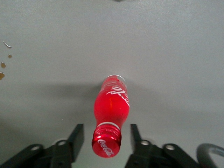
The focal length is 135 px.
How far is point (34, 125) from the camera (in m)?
0.334
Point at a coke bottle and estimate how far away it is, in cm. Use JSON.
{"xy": [111, 105], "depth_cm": 16.6}
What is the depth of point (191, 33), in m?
0.267
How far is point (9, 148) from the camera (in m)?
0.355
